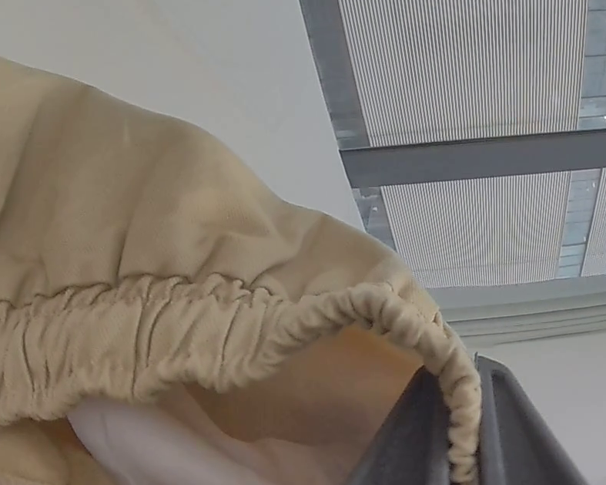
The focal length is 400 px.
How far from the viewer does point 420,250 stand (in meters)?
1.748

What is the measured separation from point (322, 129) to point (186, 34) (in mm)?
671

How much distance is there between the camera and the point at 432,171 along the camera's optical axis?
4.618 ft

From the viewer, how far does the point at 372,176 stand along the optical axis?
1494mm

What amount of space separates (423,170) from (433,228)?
320 mm

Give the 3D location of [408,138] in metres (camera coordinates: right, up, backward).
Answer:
(0.389, 0.392, -1.456)

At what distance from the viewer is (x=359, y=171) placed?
4.952 feet

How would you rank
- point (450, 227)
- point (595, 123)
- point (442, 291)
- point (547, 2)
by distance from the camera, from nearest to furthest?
point (547, 2)
point (595, 123)
point (450, 227)
point (442, 291)

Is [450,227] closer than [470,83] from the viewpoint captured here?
No

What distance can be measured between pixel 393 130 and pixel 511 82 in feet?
1.580

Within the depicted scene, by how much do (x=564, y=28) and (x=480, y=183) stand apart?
0.662m

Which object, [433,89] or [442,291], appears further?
[442,291]

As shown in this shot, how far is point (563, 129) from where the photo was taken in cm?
122.9

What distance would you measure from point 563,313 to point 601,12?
1416mm

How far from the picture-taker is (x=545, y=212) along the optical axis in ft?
4.717

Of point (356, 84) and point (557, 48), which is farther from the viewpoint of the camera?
point (356, 84)

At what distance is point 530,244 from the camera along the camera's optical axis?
5.196ft

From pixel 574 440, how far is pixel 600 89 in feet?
5.281

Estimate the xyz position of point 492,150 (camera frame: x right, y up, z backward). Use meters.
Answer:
(0.688, 0.329, -1.335)

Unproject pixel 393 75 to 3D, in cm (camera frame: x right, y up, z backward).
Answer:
(28.9, 56.6, -127.2)

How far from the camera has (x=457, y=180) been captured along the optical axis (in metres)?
1.396

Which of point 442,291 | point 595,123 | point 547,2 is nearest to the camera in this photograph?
point 547,2

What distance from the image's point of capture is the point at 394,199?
61.71 inches
